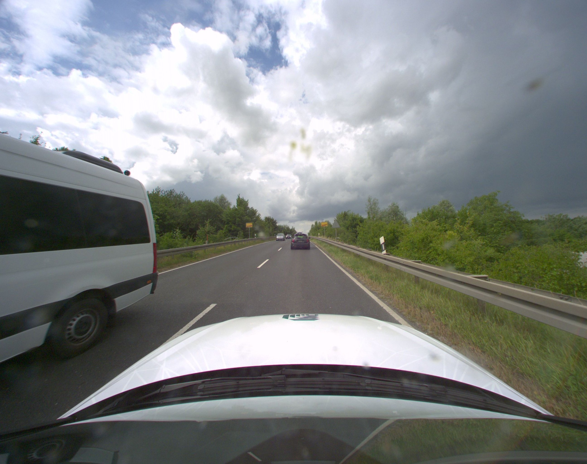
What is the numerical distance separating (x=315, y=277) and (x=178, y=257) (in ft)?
13.8

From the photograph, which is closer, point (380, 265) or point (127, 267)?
point (127, 267)

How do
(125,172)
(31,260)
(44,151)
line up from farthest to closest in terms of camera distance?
(125,172) > (44,151) > (31,260)

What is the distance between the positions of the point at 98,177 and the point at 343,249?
13251mm

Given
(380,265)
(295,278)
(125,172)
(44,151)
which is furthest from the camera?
(380,265)

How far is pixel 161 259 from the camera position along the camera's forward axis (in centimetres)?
447

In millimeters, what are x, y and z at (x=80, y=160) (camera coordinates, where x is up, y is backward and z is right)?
(942, -2982, -2944)

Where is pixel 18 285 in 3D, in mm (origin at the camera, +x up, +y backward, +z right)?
(-533, -2184, -2775)

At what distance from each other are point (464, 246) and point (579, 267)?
396cm

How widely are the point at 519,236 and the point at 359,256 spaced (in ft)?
76.5

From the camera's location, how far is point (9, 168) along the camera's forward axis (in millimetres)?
2204

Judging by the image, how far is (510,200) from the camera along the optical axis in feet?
77.1

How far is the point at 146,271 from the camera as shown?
3.98 m

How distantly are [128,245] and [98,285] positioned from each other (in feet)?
2.51

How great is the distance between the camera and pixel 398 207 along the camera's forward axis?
3087 centimetres

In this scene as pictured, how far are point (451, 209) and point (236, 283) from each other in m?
22.3

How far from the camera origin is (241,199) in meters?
44.7

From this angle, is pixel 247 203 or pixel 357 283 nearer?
pixel 357 283

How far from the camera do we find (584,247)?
4.14 m

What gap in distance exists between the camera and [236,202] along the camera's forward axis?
4460 centimetres

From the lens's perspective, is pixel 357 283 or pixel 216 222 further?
pixel 216 222

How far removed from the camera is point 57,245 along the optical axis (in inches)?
102

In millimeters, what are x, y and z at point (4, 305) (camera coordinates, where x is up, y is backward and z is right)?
(-701, -2083, -2779)
